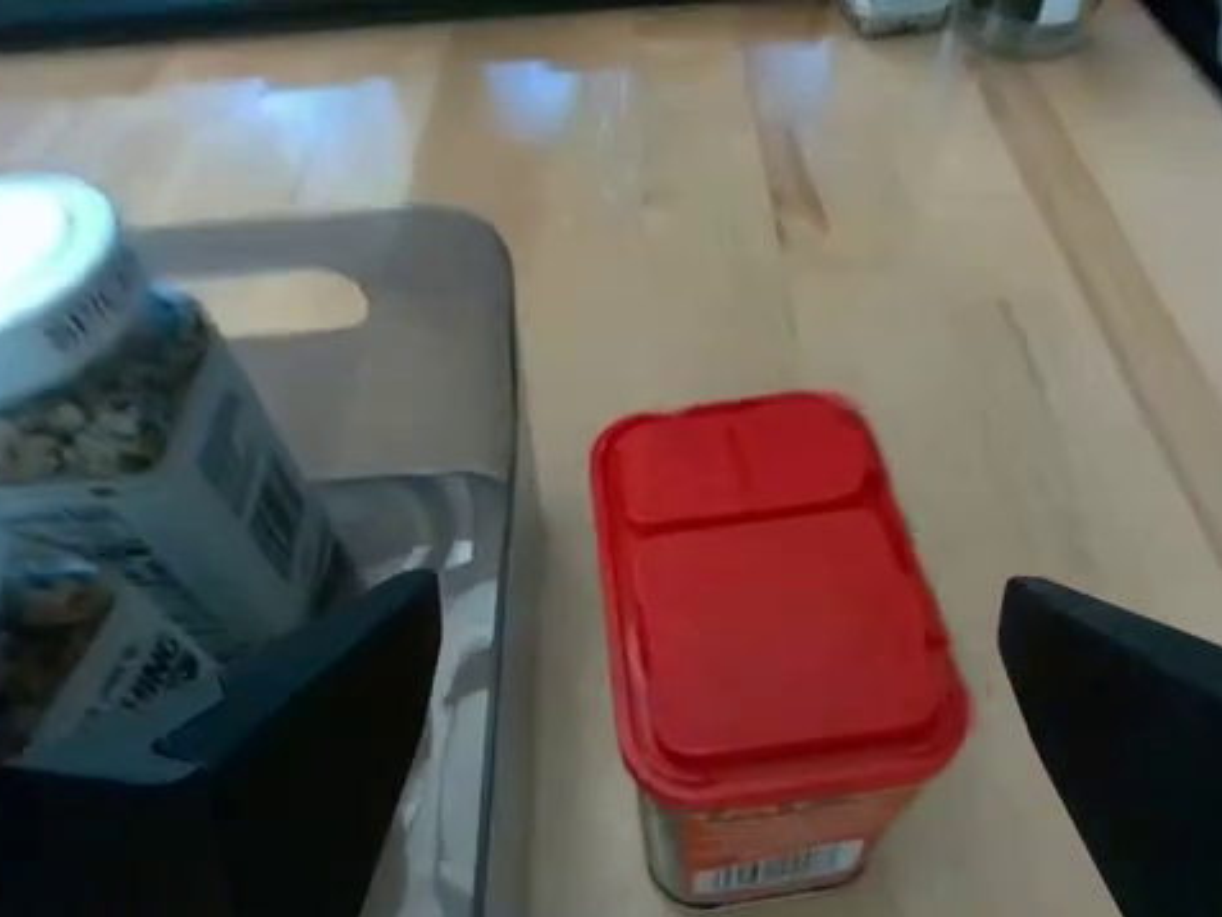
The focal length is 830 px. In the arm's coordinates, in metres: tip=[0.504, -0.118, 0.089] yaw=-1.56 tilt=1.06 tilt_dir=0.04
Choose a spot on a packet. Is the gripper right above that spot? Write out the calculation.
Packet: at (772, 616)
Where the gripper would land: (701, 631)
Offset right in the image ~ 0.010 m
Offset up in the image ~ 0.002 m
Image right, in the arm's axes = (cos(yaw), sin(yaw)) = (cos(-1.56), sin(-1.56)) = (0.011, -1.000)
Image up, in the arm's axes = (-sin(yaw), cos(yaw)) = (1.000, 0.011)
Move = offset right * image right + offset up * image up = 0.010 * (0.011, -1.000) + 0.002 * (1.000, 0.011) = (0.002, -0.010) m
New position = tip + move = (0.504, -0.118) + (0.002, -0.010) = (0.506, -0.128) m
Length of the move = sqrt(0.002**2 + (-0.010)**2) = 0.010 m
Lined up (within 0.02 m)? 0.010 < 0.02, so yes
